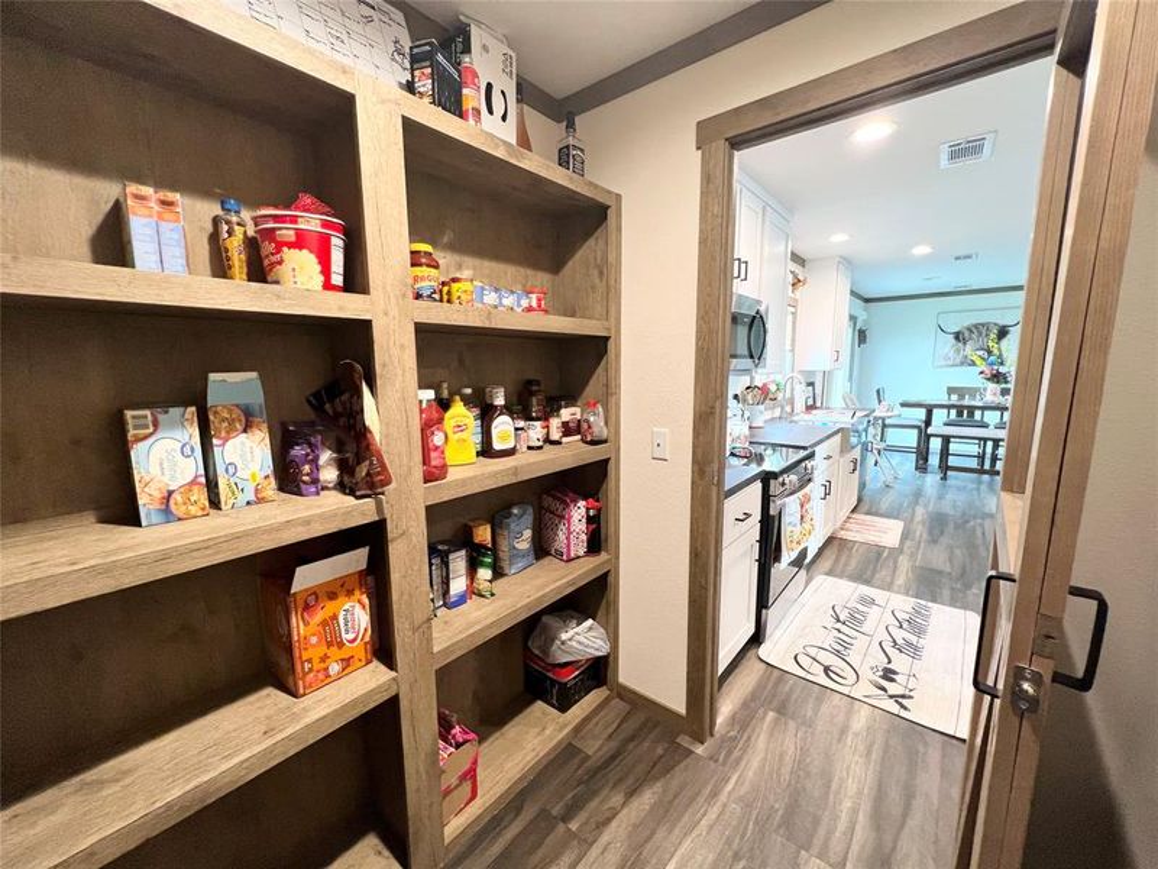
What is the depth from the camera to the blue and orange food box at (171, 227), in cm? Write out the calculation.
Edge pixels: (167, 190), (175, 274)
Real span across the view: about 15.3 cm
Span in pixels = sqrt((175 - 167)^2 + (274 - 190)^2) = 84 px
Focal length: about 450 px
Depth = focal length * real span / span in pixels = 450 * 15.3 / 84 = 82.0 cm
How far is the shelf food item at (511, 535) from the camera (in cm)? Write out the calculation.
Edge pixels: (513, 504), (515, 574)
Real span across the view: about 25.4 cm
Span in pixels = sqrt((515 - 513)^2 + (574 - 504)^2) = 70 px
Depth = focal length * real span / span in pixels = 450 * 25.4 / 70 = 163.3 cm
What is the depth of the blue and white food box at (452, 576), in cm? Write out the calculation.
Edge pixels: (447, 541), (452, 609)
Real span across the view: about 21.4 cm
Span in pixels = sqrt((452 - 447)^2 + (609 - 541)^2) = 68 px
Depth = focal length * real span / span in pixels = 450 * 21.4 / 68 = 141.6 cm
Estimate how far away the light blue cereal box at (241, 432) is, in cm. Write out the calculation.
Edge pixels: (229, 372), (246, 507)
Real span across the view: about 28.2 cm
Span in pixels = sqrt((246 - 229)^2 + (507 - 372)^2) = 136 px
Depth = focal length * real span / span in pixels = 450 * 28.2 / 136 = 93.3 cm
